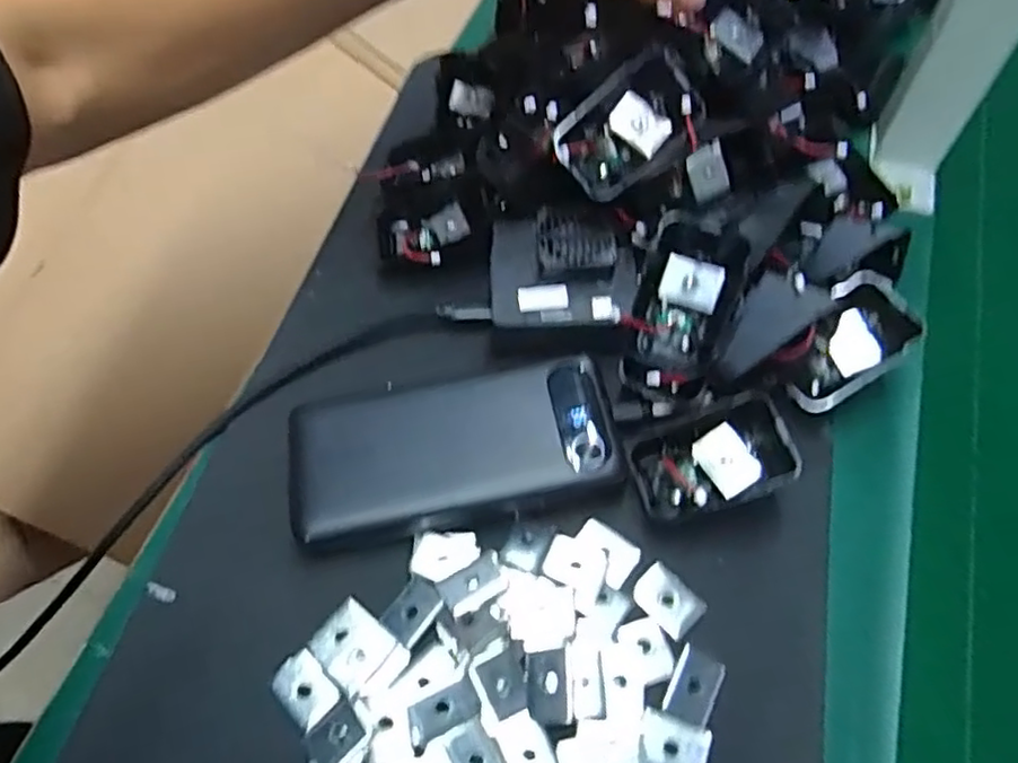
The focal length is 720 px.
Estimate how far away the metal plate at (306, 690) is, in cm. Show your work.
Endpoints: (284, 662), (325, 716)
True size ≈ 2.9 cm
Size in pixels = √((325 − 284)² + (716 − 662)²) = 68 px
Distance from the camera = focal length × true size / size in pixels = 720 × 2.9 / 68 = 30.7 cm
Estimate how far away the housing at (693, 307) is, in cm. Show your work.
Endpoints: (702, 221), (660, 397)
True size ≈ 8.7 cm
Size in pixels = √((702 − 660)² + (397 − 221)²) = 181 px
Distance from the camera = focal length × true size / size in pixels = 720 × 8.7 / 181 = 34.6 cm
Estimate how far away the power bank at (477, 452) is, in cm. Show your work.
Endpoints: (289, 484), (613, 422)
True size ≈ 15.9 cm
Size in pixels = √((613 − 289)² + (484 − 422)²) = 330 px
Distance from the camera = focal length × true size / size in pixels = 720 × 15.9 / 330 = 34.7 cm
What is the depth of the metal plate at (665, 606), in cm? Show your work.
Endpoints: (641, 575), (693, 625)
True size ≈ 3.2 cm
Size in pixels = √((693 − 641)² + (625 − 575)²) = 72 px
Distance from the camera = focal length × true size / size in pixels = 720 × 3.2 / 72 = 32.0 cm
